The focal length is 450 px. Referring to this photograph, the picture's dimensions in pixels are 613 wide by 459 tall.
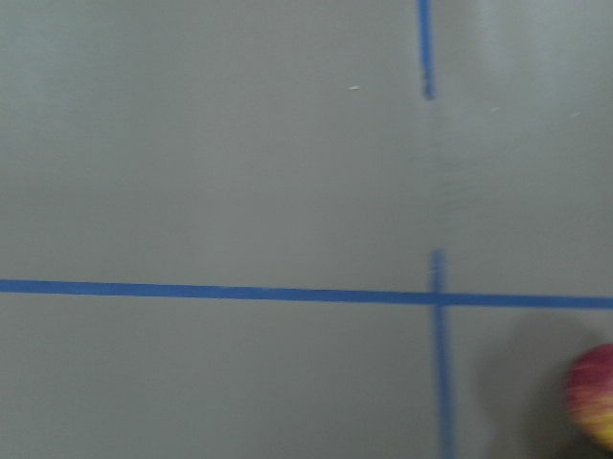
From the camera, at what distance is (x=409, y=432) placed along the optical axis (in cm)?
33.4

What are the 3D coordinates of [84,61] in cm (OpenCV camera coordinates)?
(-18.7, -14.4, 37.3)

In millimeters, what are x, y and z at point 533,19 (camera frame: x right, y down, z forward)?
(197, -185, 386)

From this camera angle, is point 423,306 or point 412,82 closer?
point 423,306

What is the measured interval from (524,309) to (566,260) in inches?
2.14

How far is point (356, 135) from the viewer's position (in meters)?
0.369

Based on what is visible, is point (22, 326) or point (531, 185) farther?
point (531, 185)

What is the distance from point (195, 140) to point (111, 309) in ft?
0.490

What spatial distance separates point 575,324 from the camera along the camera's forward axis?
1.139 feet

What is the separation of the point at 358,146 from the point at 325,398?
201 millimetres

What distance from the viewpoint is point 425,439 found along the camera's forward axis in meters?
0.333

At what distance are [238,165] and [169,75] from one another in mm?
99

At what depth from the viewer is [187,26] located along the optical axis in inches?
15.00

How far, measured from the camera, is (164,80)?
0.373m

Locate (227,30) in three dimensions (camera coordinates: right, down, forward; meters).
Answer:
(-0.068, -0.173, 0.381)

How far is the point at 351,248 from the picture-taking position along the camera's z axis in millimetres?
355

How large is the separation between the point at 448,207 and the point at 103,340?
289mm

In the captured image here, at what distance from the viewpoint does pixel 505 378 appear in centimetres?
34.0

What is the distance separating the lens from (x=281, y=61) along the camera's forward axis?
1.240ft

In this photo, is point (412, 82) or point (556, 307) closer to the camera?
point (556, 307)

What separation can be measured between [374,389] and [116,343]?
7.86 inches
